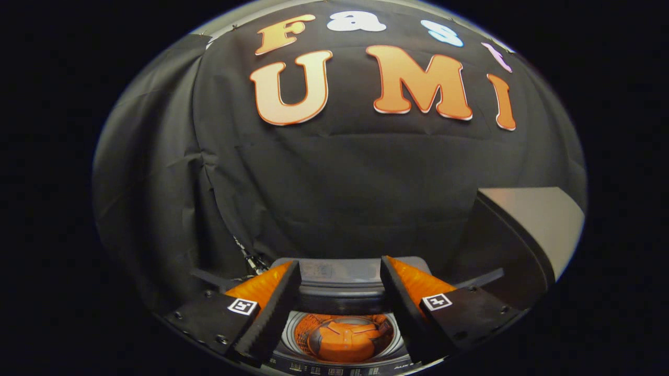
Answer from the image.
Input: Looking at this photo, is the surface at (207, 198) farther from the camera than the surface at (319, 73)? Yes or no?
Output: yes
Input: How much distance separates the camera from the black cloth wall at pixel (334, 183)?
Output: The camera sees the black cloth wall at pixel (334, 183) at a depth of 589 mm.
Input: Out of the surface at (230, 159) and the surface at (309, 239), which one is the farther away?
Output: When the surface at (230, 159) and the surface at (309, 239) are compared by camera distance, the farther is the surface at (309, 239).
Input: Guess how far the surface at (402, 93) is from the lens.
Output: The camera is separated from the surface at (402, 93) by 425 mm.
